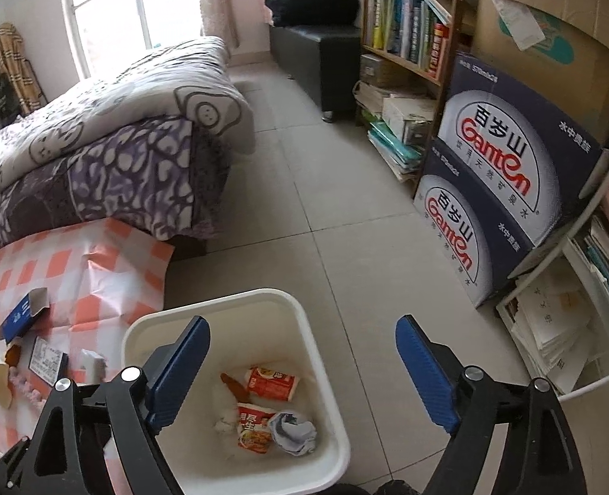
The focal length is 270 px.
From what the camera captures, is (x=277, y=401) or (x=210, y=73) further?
(x=210, y=73)

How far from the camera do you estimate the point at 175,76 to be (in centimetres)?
44.8

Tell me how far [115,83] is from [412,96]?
1.046m

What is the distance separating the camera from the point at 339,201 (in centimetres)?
76.2

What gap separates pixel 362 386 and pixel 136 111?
0.693 m

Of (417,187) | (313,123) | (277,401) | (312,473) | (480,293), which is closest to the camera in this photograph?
(312,473)

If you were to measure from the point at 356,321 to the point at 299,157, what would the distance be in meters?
0.607

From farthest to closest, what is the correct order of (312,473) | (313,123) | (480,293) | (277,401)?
(313,123) → (480,293) → (277,401) → (312,473)

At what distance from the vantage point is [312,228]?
2.296ft

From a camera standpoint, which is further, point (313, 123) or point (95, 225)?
point (313, 123)

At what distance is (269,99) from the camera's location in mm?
1269

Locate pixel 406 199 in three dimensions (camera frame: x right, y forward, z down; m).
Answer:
(0.310, 0.766, -0.146)

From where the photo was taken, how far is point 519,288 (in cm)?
44.1

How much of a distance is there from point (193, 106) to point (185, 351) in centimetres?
48.8

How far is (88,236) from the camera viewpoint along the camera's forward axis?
0.371 m

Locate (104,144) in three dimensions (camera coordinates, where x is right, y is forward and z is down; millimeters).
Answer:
(-379, 375, -196)

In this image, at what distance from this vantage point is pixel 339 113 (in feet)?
3.395

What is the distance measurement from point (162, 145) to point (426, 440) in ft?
2.418

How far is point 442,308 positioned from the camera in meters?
0.548

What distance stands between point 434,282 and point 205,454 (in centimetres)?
60.5

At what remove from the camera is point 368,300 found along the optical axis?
1.877 feet

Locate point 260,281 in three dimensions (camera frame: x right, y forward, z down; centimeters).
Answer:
(-10.1, 60.7, 7.8)

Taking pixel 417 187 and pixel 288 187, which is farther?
pixel 288 187
